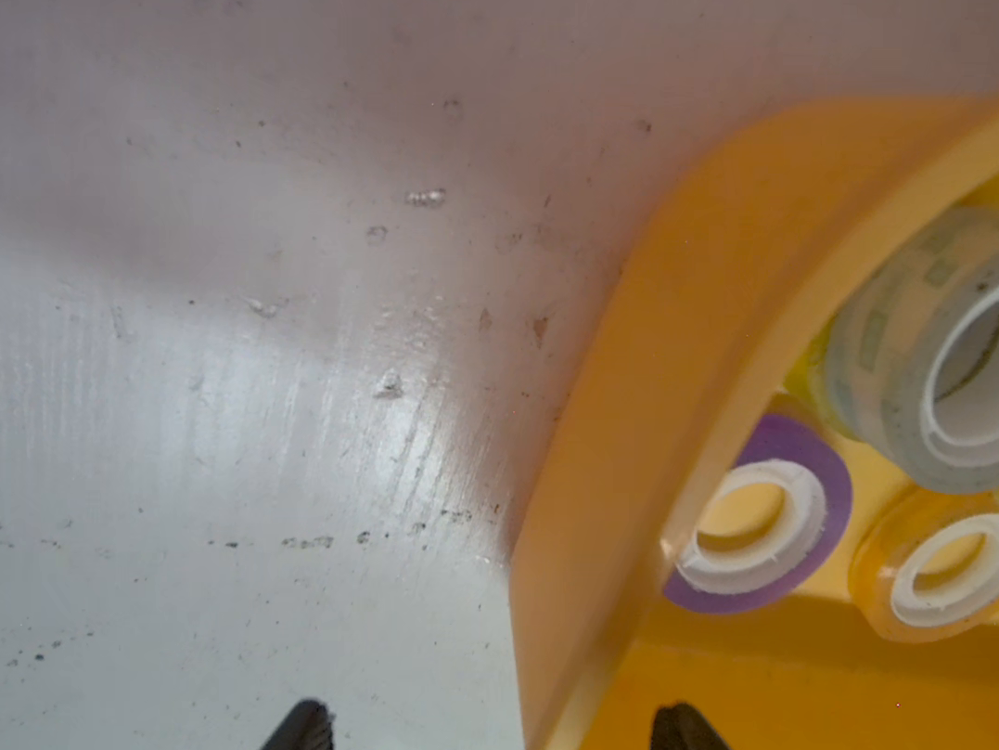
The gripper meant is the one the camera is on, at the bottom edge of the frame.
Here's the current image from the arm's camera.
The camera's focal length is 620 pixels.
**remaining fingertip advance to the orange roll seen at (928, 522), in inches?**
2.7 in.

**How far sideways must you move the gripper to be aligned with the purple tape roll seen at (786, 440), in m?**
0.070 m to the right.

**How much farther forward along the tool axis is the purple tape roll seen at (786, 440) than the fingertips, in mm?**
63 mm.

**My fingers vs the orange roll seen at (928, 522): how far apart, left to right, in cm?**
11.7 cm to the right.

